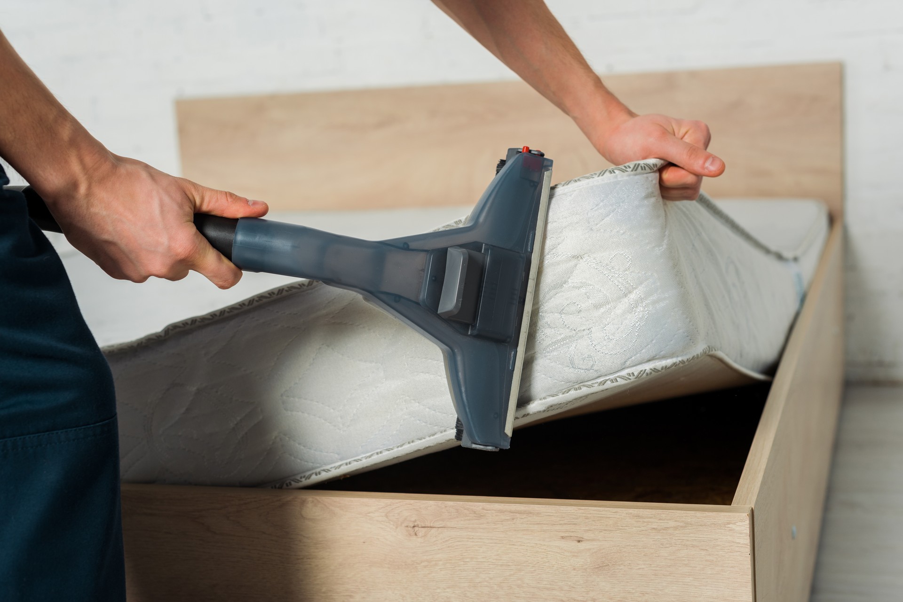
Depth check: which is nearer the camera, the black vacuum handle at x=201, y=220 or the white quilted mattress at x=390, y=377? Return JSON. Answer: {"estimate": "black vacuum handle"}
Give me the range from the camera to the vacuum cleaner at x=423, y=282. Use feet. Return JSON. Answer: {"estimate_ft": 3.8}
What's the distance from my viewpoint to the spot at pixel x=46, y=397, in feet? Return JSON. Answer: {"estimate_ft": 3.3}
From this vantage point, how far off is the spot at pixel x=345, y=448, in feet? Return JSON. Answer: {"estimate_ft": 4.3}
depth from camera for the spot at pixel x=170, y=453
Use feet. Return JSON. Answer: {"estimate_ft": 4.5}
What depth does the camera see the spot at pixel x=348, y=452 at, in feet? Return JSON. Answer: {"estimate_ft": 4.3}
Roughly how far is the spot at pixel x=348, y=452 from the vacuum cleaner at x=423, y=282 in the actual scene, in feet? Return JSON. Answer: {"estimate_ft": 0.8}
